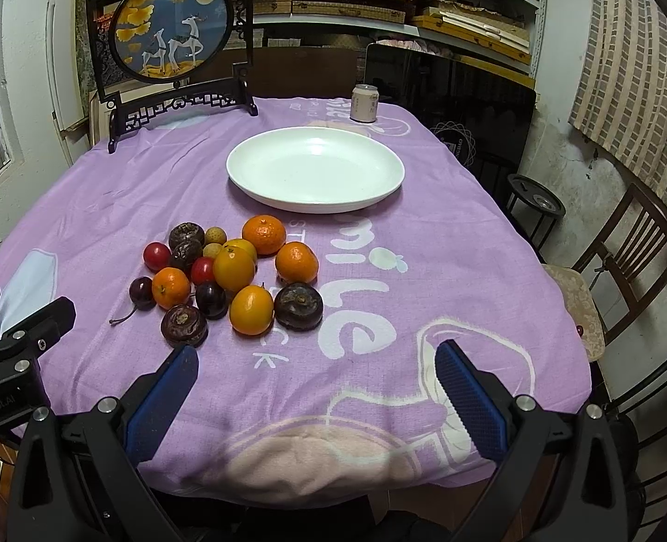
closer one? point (354,180) / point (87,149)
The closer one is point (354,180).
How far off is point (478,245) from whoever took this picture?
Depth: 32.5 cm.
Let me know whether point (308,172) is farther from the camera than 30 cm. Yes or no?
yes
Straight-line distance, point (478,245) to point (87,149)?
Close to 188.6 cm.
Distance of point (222,101) from the lens?
Maybe 61.8 cm.
what is distance of point (97,156) to the camera
About 46.0 cm from the camera.
